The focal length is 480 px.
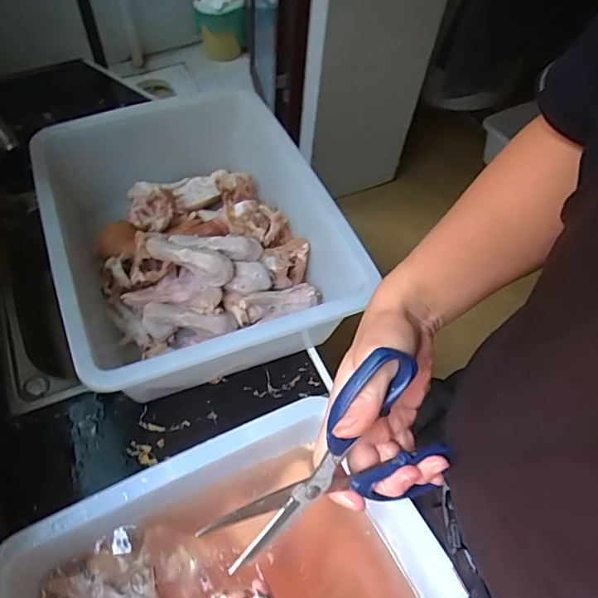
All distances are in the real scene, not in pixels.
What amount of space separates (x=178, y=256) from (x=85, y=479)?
12.56 inches

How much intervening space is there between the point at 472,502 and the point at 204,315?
417 millimetres

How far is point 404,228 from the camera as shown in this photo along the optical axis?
201.1 cm

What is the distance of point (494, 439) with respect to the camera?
306 mm

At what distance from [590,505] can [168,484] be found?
0.344m

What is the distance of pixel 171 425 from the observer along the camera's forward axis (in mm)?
619

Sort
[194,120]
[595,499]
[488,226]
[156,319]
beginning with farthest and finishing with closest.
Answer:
[194,120] → [156,319] → [488,226] → [595,499]

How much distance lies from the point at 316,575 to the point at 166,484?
0.581 feet

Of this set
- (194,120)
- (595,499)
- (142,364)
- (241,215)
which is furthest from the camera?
(194,120)

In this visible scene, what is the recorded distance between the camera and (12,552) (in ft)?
1.258

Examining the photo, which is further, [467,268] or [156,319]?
[156,319]

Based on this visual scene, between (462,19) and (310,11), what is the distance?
33.9 cm

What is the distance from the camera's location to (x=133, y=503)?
0.426 m

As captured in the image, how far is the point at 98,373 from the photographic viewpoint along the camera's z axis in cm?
48.2

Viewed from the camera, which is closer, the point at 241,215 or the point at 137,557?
the point at 137,557

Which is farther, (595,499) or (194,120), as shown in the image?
(194,120)

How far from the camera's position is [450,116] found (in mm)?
1772

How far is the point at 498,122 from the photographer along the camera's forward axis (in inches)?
60.63

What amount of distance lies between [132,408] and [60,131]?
0.453 metres

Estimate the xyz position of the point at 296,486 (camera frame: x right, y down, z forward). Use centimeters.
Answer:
(-0.3, 12.4, 30.7)

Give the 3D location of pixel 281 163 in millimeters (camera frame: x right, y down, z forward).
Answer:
(-37, -237, 859)

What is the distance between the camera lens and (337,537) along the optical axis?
49.2 cm

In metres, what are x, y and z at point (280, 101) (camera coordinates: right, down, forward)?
(-0.068, -0.599, 1.498)
